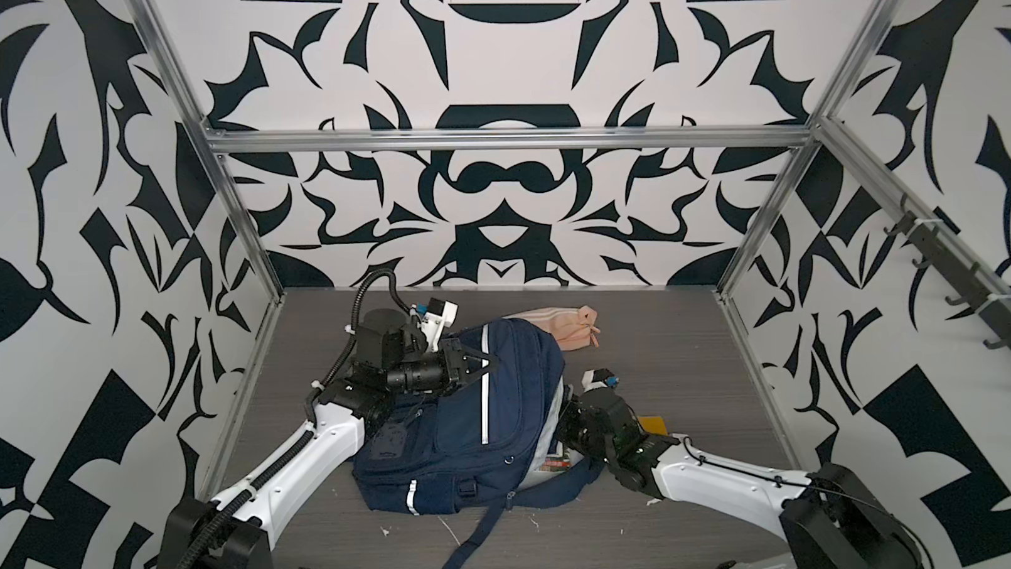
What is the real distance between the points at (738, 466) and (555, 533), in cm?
39.9
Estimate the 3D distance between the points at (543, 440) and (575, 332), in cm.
42.6
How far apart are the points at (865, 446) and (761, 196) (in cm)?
60.0
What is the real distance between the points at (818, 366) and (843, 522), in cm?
56.1
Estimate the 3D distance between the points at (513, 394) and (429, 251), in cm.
58.1
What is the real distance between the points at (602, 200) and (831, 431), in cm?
66.2
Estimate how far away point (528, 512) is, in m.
0.873
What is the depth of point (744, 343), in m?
1.200
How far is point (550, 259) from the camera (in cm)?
123.6
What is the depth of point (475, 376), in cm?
74.5
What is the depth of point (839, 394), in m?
0.898
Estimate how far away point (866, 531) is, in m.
0.469
